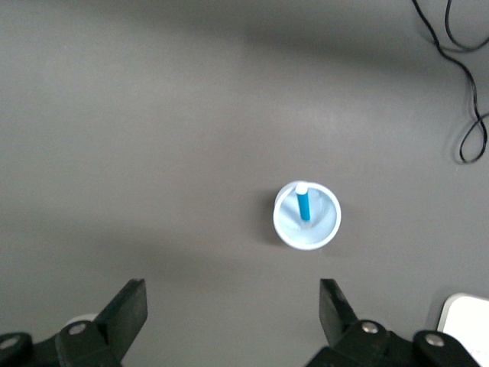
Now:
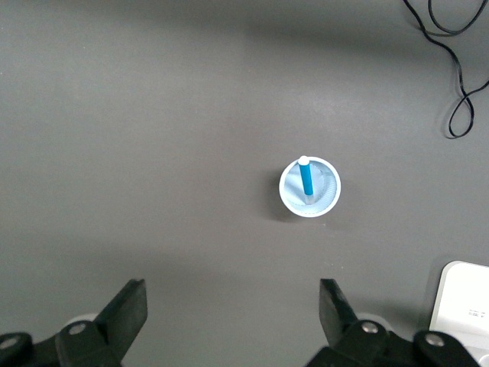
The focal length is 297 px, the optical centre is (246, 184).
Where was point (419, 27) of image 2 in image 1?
[432, 42]
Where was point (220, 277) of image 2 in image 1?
[207, 302]
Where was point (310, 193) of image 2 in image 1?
[307, 219]
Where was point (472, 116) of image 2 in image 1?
[485, 141]
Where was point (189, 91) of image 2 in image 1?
[179, 100]
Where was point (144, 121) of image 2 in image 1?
[129, 131]
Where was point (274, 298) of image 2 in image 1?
[264, 326]
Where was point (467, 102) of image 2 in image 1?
[481, 125]
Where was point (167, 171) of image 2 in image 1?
[153, 186]
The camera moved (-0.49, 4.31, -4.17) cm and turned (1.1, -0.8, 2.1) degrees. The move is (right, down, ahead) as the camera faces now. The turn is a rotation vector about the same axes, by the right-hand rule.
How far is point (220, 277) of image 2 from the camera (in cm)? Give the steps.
Match in image 1: (207, 302)
Lens distortion: small
With the camera's turn undone = (207, 302) rotated by (-1.1, 0.8, -2.1) degrees = (215, 310)
Disparity in y = 310 - 277 = 33 px
Pixels from centre = 310 - 184 = 126 px
Depth = (focal length × move down - pixels from centre × move ahead) / disparity = (297 × 4.31 - 126 × (-4.17)) / 33 = (1280.07 - (-525.42)) / 33 = 1805.49 / 33 = 54.7 cm
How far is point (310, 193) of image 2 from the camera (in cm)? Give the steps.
Match in image 1: (307, 219)
Lens distortion: small
With the camera's turn undone = (307, 219) rotated by (-1.1, 0.8, -2.1) degrees = (313, 223)
Disparity in y = 223 - 193 = 30 px
Pixels from centre = 223 - 184 = 39 px
Depth = (focal length × move down - pixels from centre × move ahead) / disparity = (297 × 4.31 - 39 × (-4.17)) / 30 = (1280.07 - (-162.63)) / 30 = 1442.7 / 30 = 48.1 cm
